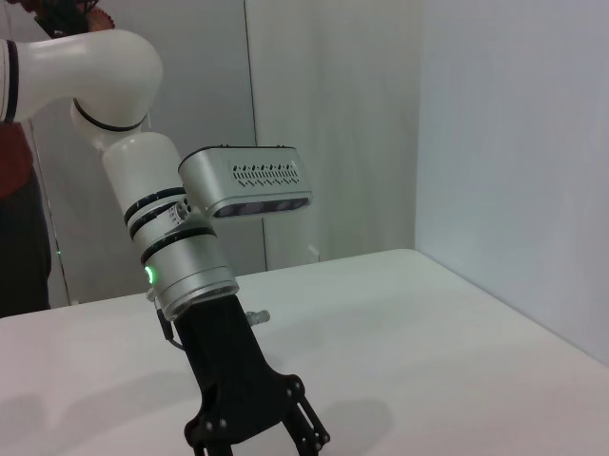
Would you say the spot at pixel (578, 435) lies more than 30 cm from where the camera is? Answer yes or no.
yes
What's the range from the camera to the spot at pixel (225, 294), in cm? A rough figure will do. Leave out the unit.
37
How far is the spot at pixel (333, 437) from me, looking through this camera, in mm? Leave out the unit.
467
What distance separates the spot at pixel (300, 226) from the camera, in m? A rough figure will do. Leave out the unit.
1.69
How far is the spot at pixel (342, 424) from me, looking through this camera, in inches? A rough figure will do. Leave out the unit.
19
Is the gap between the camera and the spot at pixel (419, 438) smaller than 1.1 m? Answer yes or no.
yes
